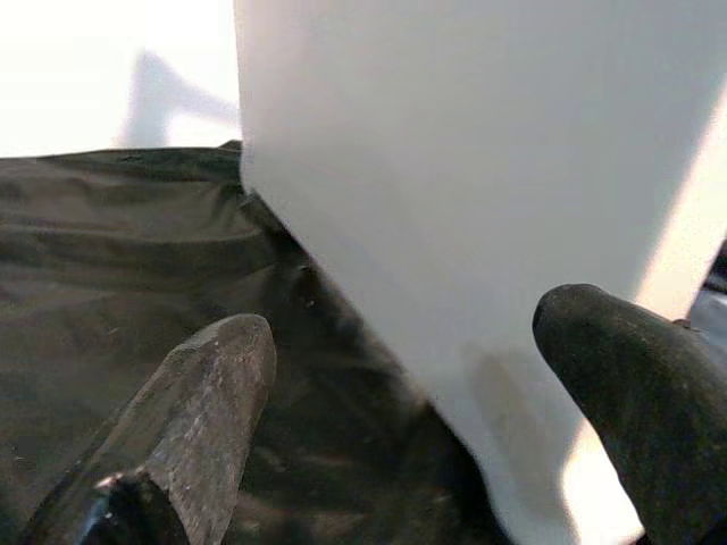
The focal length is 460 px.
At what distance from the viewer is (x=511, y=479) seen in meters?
0.20

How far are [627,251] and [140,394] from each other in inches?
4.95

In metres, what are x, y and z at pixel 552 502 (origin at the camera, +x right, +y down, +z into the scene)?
(0.069, 0.087, 0.175)

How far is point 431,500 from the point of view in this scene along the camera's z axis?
21.7cm

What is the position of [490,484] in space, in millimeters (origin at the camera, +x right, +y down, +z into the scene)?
(55, 98, 215)

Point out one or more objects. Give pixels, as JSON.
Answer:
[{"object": "white leg", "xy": [478, 192]}]

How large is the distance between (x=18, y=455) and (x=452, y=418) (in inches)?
7.41

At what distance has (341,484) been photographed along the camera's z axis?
216 millimetres

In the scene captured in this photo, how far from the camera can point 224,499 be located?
0.245 feet

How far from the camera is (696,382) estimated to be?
0.06 meters

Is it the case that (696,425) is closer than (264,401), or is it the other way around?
(696,425)

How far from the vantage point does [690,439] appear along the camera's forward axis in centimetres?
6.2

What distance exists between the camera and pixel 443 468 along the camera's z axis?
0.23m

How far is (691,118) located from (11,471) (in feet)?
0.85

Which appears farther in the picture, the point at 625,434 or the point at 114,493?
the point at 625,434

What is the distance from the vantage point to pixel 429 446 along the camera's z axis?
9.36 inches

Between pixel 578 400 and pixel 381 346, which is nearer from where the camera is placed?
pixel 578 400
